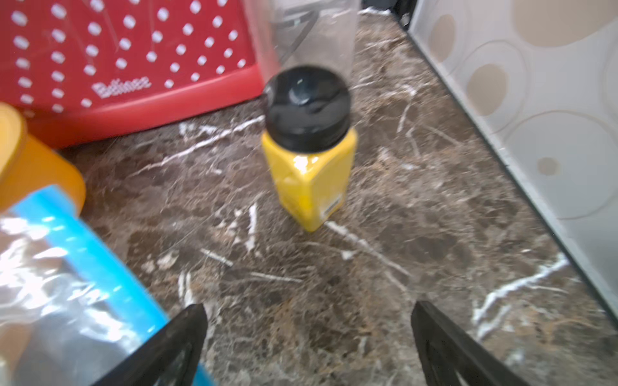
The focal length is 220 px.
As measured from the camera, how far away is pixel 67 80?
0.576 ft

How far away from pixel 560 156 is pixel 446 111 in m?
0.111

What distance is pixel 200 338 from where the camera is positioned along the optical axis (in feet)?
0.305

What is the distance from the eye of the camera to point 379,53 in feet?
0.935

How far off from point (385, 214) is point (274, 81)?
0.134m

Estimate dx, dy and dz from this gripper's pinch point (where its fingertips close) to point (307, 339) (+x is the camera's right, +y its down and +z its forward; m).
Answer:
(-0.001, 0.043, 0.052)

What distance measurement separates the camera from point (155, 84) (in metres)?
0.196

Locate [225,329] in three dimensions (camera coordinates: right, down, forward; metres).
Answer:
(-0.058, 0.090, 0.151)

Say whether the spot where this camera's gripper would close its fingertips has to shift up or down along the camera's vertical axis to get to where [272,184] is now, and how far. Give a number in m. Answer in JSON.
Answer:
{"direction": "up", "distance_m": 0.057}

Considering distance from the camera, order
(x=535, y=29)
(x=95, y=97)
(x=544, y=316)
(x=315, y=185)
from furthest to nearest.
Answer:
1. (x=535, y=29)
2. (x=95, y=97)
3. (x=544, y=316)
4. (x=315, y=185)

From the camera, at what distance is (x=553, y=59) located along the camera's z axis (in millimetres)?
203

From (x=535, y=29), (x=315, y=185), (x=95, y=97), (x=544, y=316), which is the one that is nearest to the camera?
(x=315, y=185)

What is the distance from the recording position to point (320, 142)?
9.6cm

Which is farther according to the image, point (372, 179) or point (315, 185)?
point (372, 179)

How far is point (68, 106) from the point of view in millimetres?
191

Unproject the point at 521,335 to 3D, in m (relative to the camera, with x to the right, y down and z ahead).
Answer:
(0.142, 0.089, 0.143)

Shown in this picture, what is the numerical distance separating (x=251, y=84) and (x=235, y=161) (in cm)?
7.7

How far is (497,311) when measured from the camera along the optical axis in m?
0.150

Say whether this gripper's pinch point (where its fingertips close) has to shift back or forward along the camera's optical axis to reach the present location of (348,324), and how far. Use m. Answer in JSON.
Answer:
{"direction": "forward", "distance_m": 0.055}

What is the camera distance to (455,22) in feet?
0.974

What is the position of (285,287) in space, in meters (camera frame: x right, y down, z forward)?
(-0.017, 0.067, 0.162)

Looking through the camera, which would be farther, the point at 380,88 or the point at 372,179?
the point at 380,88

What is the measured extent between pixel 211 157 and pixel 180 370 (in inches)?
6.88

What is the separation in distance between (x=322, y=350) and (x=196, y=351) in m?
0.086

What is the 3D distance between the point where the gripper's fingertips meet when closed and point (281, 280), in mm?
73

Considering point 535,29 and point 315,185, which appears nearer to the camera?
point 315,185

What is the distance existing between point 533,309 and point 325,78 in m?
0.201
